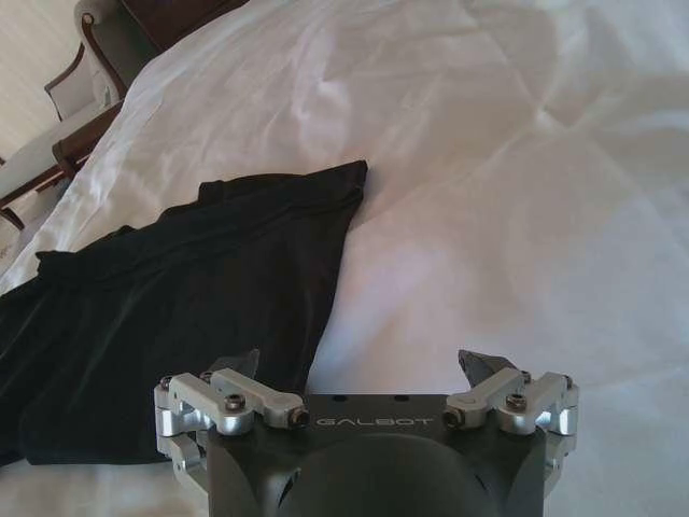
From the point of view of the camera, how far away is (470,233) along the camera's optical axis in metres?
0.279

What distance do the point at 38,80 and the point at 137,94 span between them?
2991mm

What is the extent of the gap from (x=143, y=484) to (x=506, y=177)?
0.343 metres

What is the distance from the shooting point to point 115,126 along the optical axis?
113.6cm

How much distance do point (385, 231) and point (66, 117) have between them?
13.167ft

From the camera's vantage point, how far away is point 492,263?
25.8cm

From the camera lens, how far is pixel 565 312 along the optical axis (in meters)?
0.221

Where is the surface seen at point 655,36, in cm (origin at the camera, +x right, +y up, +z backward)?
(24.1, 17.2, -31.9)

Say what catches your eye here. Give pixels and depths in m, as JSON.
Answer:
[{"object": "shirt", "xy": [193, 291], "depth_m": 0.425}]

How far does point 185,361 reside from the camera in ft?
1.190

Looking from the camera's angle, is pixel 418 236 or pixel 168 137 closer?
pixel 418 236

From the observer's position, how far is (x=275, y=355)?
308 millimetres

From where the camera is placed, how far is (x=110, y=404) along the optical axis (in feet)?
1.222

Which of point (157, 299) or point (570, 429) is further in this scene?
point (157, 299)

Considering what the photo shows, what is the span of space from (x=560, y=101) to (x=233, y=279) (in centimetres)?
32.4

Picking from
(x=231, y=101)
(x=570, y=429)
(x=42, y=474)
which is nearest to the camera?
(x=570, y=429)

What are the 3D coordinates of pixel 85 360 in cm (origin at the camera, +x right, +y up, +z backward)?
(-26.5, -10.3, -43.8)

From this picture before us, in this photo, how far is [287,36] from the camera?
2.668 feet
